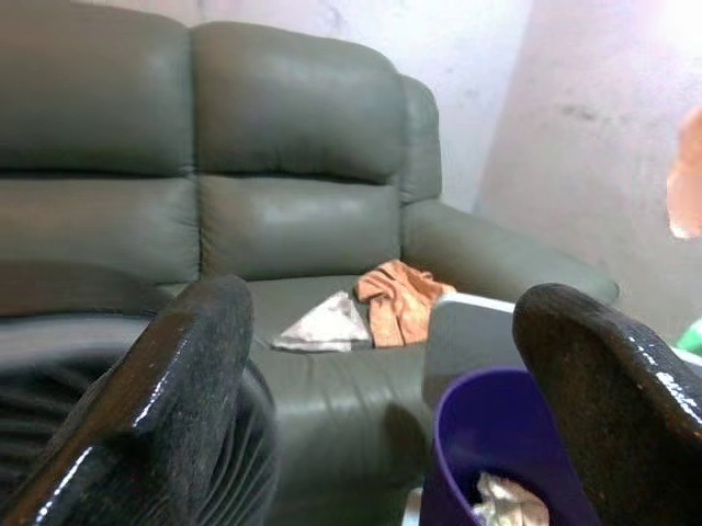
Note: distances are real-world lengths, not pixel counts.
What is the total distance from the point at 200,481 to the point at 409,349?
781 millimetres

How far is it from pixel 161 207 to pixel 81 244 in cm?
16.9

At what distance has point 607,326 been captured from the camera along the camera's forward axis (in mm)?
73

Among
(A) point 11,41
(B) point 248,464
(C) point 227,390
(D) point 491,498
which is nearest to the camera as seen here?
(C) point 227,390

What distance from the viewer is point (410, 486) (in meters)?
0.75

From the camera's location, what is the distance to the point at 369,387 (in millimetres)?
730

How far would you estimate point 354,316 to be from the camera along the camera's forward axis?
3.018 feet

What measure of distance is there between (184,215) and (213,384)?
973 millimetres

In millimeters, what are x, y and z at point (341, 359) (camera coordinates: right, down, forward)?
(-27, 173, 791)

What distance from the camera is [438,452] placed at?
1.411 ft

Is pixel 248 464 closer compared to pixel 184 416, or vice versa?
pixel 184 416

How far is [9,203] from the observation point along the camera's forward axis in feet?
2.77

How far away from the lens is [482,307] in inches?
24.27

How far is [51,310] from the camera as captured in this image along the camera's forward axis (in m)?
0.16

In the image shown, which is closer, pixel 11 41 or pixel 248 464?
pixel 248 464

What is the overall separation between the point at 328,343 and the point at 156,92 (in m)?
0.62

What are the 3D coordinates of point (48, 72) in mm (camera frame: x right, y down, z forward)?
(-582, -359, 833)

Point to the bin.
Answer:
(500, 450)

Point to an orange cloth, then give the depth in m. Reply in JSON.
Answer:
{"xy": [402, 301], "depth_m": 0.956}
